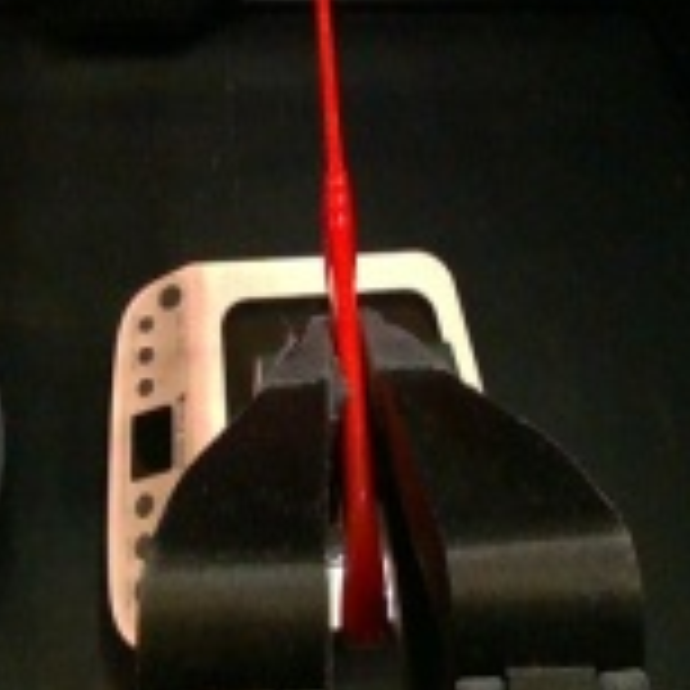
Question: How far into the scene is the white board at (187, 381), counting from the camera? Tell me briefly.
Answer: The depth is 34.2 centimeters.

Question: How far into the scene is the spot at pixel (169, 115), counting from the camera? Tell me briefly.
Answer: The depth is 48.1 centimeters.

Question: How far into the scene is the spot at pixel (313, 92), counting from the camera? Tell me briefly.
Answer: The depth is 51.5 centimeters.

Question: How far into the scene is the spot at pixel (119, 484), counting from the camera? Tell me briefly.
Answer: The depth is 31.8 centimeters.

